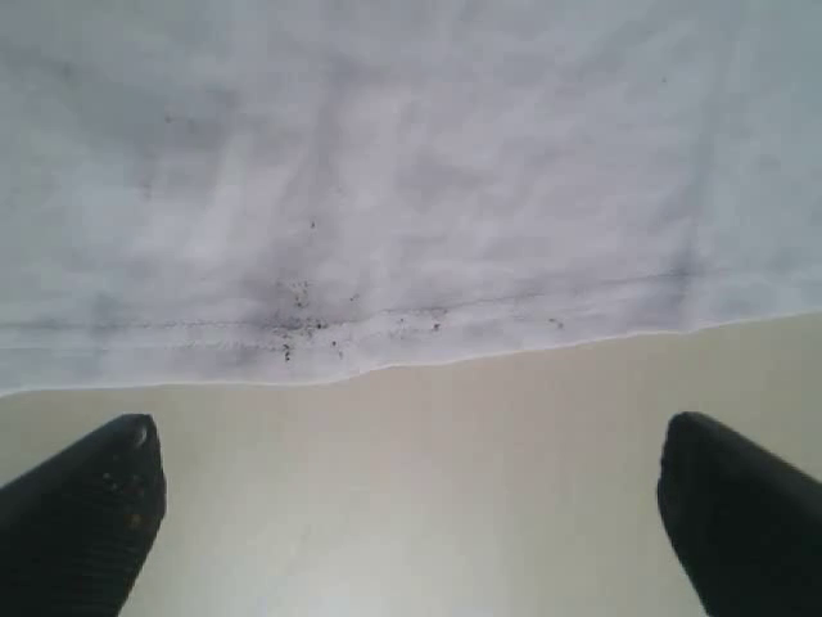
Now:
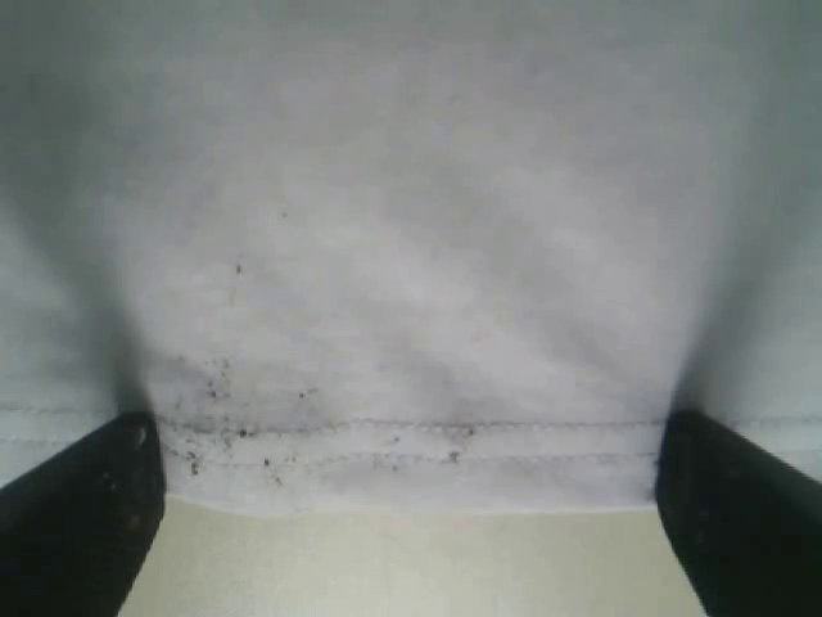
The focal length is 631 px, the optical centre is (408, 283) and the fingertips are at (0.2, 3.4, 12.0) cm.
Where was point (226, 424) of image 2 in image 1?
[308, 322]
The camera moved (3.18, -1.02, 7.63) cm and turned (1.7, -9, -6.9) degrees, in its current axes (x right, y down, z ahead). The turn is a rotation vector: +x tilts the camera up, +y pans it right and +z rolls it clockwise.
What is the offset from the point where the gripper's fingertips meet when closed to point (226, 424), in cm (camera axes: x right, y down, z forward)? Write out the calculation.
Same point in image 1: (308, 322)
Lens distortion: small
Without the rotation = (308, 322) rotated by (-1.7, 9, 6.9) degrees = (403, 334)
Parallax in x = 403 - 226 = 177 px
Pixels from centre = 403 - 408 = -5 px
Depth = (focal length × move right - pixels from centre × move ahead) / parallax = (631 × 3.18 - (-5) × 7.63) / 177 = (2006.58 - (-38.15)) / 177 = 2044.73 / 177 = 11.6 cm
Right of the camera = (x - centre x) × depth / focal length = (226 - 408) × 11.6 / 631 = -3.3 cm
Down from the camera = (y - centre y) × depth / focal length = (424 - 283) × 11.6 / 631 = 2.6 cm
From the fingertips = (right, down, depth) - fingertips = (-3.3, 2.6, 11.6) - (0.2, 3.4, 12.0) = (-3.5, -0.8, -0.4) cm
Is that point where the fingertips would close? maybe
